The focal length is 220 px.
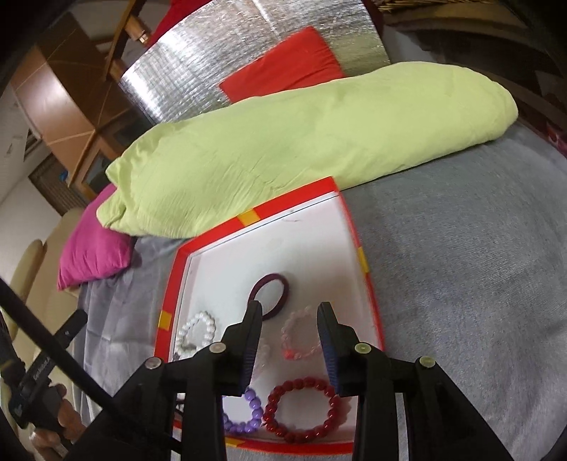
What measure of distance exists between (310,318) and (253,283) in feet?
0.283

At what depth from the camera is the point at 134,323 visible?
34.5cm

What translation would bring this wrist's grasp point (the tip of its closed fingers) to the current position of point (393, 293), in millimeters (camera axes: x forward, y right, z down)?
(39, 90, 0)

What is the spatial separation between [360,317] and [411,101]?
0.254 meters

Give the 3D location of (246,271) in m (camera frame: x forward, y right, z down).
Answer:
(0.263, -0.050, 0.026)

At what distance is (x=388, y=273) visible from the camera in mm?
181

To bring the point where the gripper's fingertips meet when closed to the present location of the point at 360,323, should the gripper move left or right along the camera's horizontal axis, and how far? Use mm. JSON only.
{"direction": "right", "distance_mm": 59}

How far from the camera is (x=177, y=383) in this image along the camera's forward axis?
0.060m

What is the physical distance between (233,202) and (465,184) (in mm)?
325

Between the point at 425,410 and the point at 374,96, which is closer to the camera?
the point at 425,410

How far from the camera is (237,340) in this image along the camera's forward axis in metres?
0.083

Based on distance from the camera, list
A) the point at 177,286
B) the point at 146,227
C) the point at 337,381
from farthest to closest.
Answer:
the point at 146,227 → the point at 177,286 → the point at 337,381

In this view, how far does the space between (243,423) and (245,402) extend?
0.076ft

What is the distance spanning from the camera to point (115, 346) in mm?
336

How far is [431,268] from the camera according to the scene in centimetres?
16.1

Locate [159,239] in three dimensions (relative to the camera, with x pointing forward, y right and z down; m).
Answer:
(0.459, -0.307, -0.025)

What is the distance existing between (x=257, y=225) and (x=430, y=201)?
22.3cm

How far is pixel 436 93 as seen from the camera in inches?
6.69

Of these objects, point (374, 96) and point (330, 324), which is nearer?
point (330, 324)

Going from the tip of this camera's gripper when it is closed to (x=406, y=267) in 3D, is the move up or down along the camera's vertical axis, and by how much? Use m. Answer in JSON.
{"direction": "up", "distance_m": 0.021}

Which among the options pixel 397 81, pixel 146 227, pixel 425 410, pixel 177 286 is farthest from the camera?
pixel 146 227

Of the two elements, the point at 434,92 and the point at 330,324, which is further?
the point at 434,92

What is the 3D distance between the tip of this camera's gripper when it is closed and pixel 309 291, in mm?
78

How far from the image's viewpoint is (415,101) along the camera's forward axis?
0.607ft

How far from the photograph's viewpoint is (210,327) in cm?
23.9

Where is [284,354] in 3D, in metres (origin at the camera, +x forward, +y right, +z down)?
(0.177, -0.002, 0.092)

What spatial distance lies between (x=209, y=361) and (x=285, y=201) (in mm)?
231
